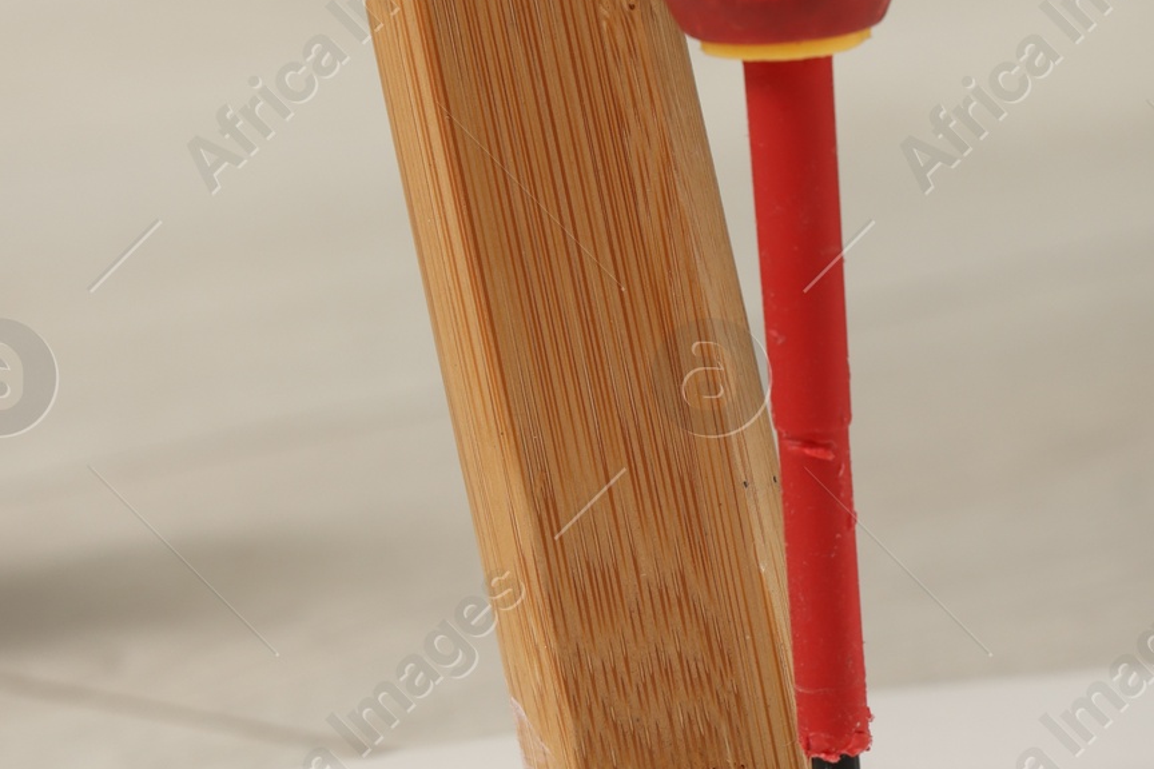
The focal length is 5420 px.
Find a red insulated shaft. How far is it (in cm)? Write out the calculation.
Location: (808, 389)
Endpoints: (790, 62), (834, 753)
Size in the image = √((834 − 790)² + (753 − 62)²) = 692 px
Actual size ≈ 6.2 cm
Distance from the camera = focal length × actual size / size in the image = 5420 × 6.2 / 692 = 48.6 cm
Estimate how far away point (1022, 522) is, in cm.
67.8
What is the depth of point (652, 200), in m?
0.503
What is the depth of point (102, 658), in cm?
62.5
